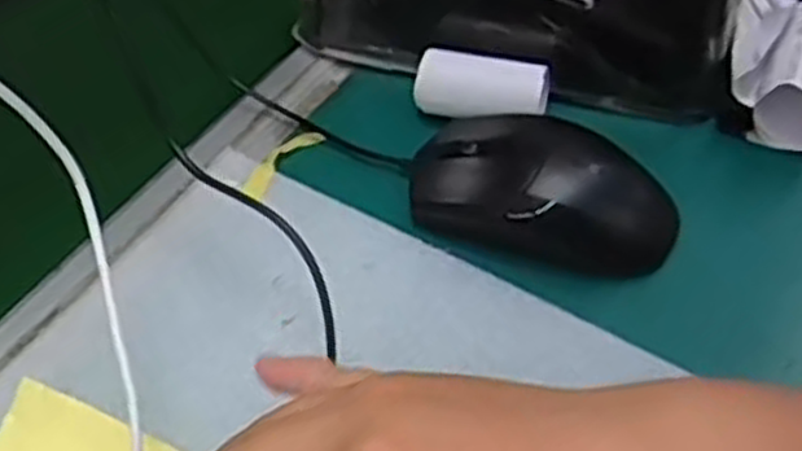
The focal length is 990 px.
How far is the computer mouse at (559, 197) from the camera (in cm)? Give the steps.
Edges: (413, 157), (679, 233)
True size: about 11.9 cm
Size in the image = sqrt((679 - 413)^2 + (233 - 157)^2) = 277 px
Depth = focal length * true size / size in the image = 990 * 11.9 / 277 = 42.5 cm
